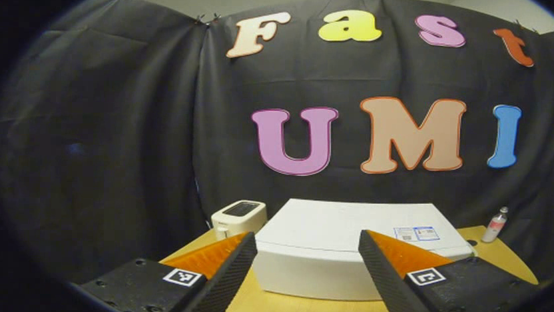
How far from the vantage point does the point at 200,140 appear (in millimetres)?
851

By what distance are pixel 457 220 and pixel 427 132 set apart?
37.8 centimetres

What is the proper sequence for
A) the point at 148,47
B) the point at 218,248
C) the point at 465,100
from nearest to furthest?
the point at 218,248
the point at 465,100
the point at 148,47

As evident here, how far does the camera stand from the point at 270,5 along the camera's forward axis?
69.8cm

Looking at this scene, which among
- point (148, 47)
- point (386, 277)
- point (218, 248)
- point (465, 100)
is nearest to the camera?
point (386, 277)

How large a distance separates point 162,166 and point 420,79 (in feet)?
3.172

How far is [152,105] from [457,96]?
1032 millimetres

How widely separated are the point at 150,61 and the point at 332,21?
69.4 cm

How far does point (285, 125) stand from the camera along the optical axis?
724 millimetres

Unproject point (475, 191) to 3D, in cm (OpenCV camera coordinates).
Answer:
(63.4, 13.5, 45.4)

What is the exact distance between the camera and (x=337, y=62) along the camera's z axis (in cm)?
62.9

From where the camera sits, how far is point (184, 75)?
2.621 ft

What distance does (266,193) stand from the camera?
2.561 ft

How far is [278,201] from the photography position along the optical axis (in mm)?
766

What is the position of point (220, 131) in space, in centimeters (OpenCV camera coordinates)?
(-22.5, -10.8, 81.8)

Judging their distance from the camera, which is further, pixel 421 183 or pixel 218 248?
pixel 421 183

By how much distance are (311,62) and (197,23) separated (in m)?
0.636

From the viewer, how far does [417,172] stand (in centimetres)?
56.5

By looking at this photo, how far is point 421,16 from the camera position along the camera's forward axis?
17.80 inches

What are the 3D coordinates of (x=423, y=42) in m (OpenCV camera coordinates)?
(0.463, -0.432, 0.480)

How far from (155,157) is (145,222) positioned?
0.902 feet

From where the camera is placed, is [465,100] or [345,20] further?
[345,20]
